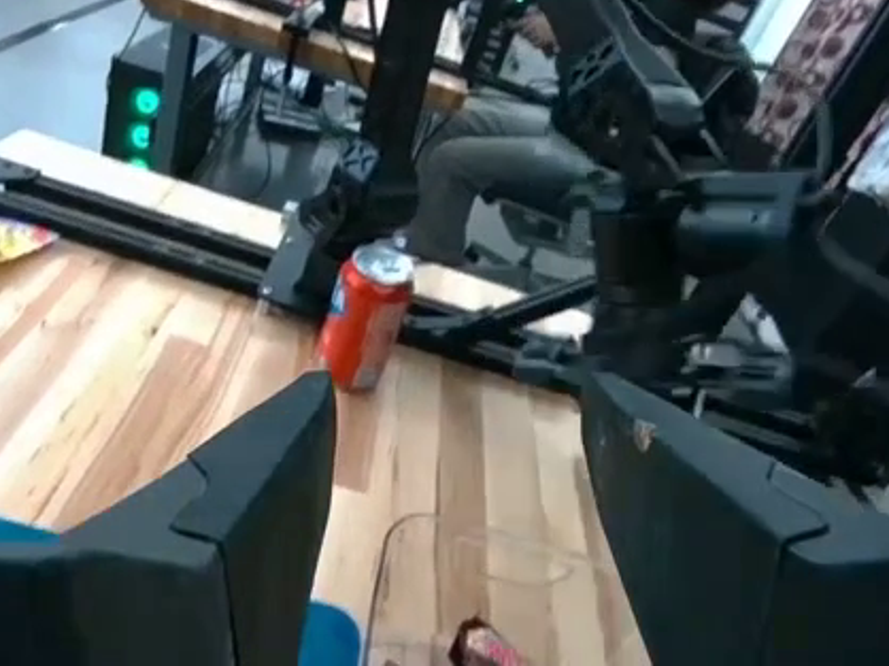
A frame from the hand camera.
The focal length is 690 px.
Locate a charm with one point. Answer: No charm visible
